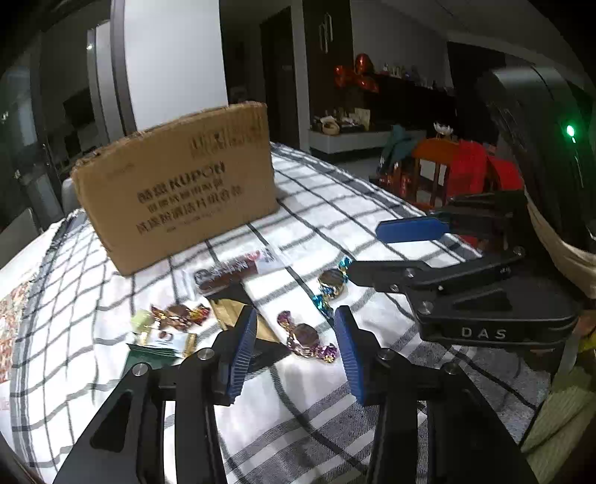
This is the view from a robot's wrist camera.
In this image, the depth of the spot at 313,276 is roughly 8.8 in.
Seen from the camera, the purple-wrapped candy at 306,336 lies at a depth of 6.3 in.
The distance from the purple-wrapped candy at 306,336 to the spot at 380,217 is 8.1 in.
